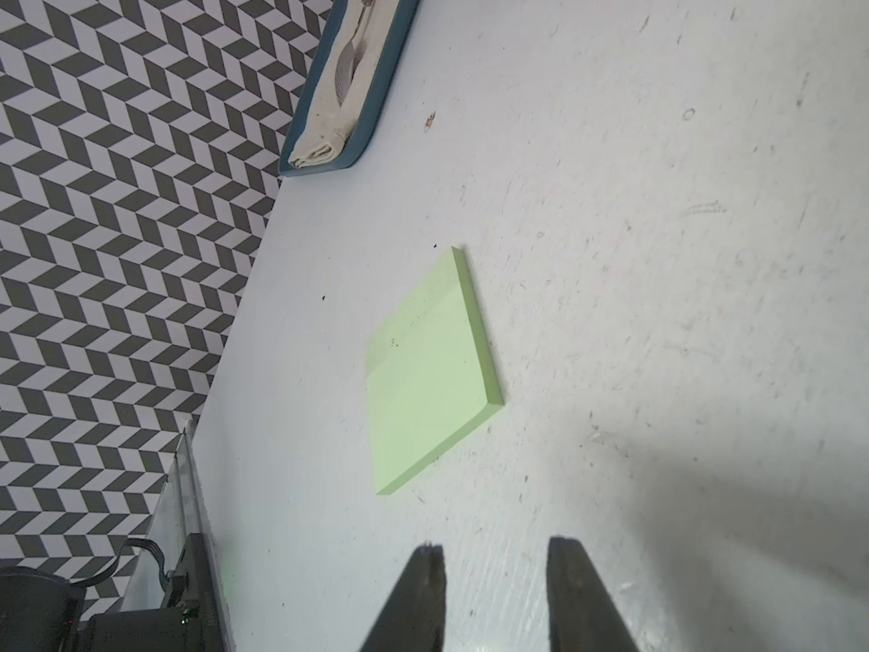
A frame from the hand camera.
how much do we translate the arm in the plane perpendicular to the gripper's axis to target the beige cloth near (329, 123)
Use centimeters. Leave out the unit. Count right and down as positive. -10.5, -4.5
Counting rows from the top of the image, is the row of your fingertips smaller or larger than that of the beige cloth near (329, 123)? larger
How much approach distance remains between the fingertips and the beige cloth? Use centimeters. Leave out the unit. 31.6
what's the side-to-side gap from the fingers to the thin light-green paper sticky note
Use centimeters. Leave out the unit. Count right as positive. -1.3
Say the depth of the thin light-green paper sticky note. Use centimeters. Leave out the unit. 18.2
